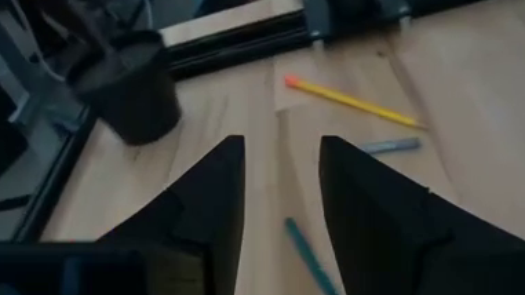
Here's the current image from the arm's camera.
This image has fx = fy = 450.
Question: What left-right shift would put the TCP in line with the yellow pencil in millimeters? Answer in JSON. Positive means right.
Answer: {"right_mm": 40}

Question: What left-right shift would put the TCP in line with the teal crayon at (324, 283) in millimeters? Answer in JSON. Count right as positive.
Answer: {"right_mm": 41}

Question: What advance is still needed to bring the fingertips level with the yellow pencil in millimeters? Answer in JSON.
Answer: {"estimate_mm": 389}

Question: How far should the end effector advance along its axis to be level with the teal crayon at (324, 283) in millimeters? Answer in JSON.
Answer: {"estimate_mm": 145}

Question: In the picture from the camera on the wrist, what's the up/down difference between the teal crayon at (324, 283) and the gripper's direction line in millimeters? Answer in JSON. Positive means down.
Answer: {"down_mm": 180}

